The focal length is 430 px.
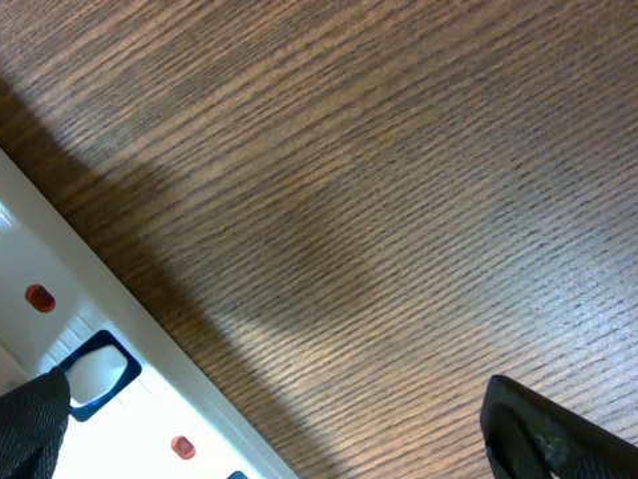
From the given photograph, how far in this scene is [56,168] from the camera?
112mm

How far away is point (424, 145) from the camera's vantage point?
0.387ft

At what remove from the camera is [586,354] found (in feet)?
0.449

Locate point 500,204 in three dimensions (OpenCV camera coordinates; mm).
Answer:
(49, -10, 123)

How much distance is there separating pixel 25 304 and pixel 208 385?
2.14 inches

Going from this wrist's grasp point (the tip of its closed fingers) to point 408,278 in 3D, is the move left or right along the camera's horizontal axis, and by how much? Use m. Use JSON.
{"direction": "right", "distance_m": 0.035}

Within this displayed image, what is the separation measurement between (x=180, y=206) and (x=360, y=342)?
0.066 meters

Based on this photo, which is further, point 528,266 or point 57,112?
point 528,266

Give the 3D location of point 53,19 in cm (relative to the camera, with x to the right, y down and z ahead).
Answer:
(-6.8, -5.6, 10.3)

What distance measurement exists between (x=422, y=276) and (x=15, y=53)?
0.411 feet

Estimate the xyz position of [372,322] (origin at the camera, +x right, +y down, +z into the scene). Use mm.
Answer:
(15, 24, 129)

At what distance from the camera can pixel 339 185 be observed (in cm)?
11.9

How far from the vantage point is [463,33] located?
11.2cm

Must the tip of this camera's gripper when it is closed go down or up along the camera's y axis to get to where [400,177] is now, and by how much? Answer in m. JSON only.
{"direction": "up", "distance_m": 0.051}

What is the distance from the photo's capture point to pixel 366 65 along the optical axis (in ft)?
0.368

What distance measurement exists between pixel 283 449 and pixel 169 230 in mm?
79

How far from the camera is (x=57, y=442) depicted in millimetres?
85

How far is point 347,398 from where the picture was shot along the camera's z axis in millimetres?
135

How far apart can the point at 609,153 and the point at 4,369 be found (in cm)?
15.7

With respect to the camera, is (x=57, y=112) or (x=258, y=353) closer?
(x=57, y=112)

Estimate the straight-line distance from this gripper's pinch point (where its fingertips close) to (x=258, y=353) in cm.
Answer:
3.6

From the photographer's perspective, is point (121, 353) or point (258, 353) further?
point (258, 353)

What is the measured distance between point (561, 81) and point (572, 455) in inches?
3.53

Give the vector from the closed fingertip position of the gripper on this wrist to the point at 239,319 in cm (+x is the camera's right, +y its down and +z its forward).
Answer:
(-1.4, -1.1, 3.2)

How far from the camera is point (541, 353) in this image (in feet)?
0.444
